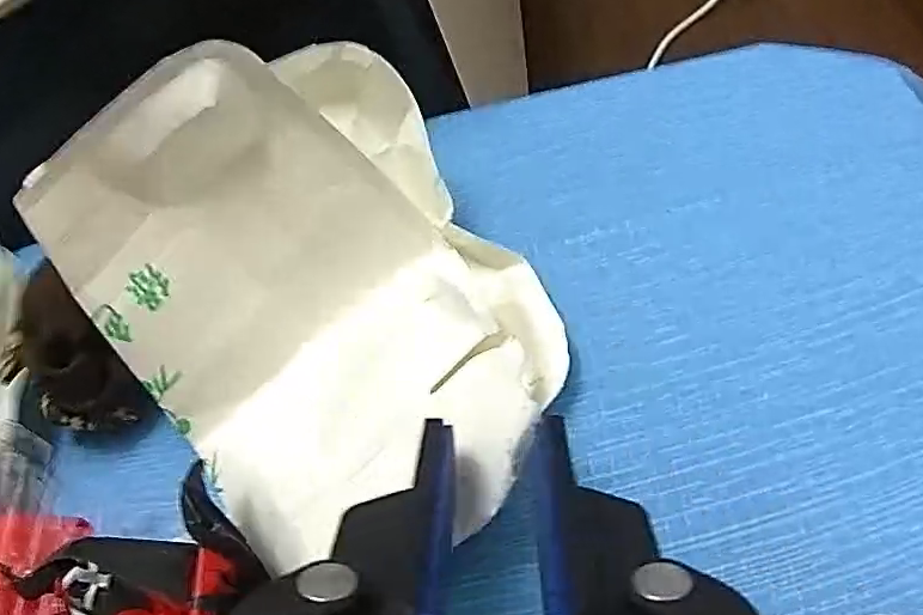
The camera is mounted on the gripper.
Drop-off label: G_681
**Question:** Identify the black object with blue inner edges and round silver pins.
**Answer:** the gripper's jaws

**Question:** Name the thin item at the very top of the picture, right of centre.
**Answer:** a white cable

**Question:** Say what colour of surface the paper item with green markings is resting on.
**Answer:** a blue surface

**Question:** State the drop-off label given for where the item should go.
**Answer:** G_681

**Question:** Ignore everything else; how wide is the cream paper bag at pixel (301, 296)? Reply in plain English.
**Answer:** Close to 0.076m.

